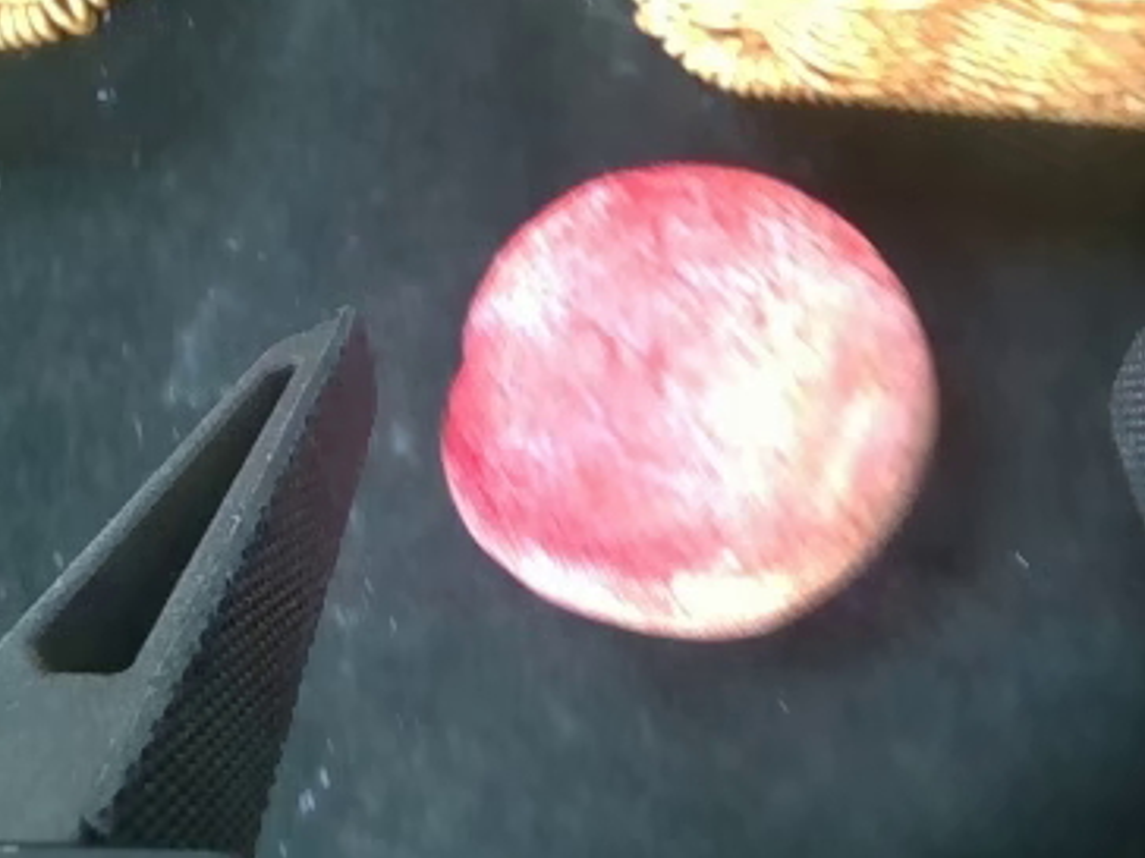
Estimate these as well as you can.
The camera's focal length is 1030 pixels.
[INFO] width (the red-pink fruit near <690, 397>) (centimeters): 6.1
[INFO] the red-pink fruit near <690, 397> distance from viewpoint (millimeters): 118
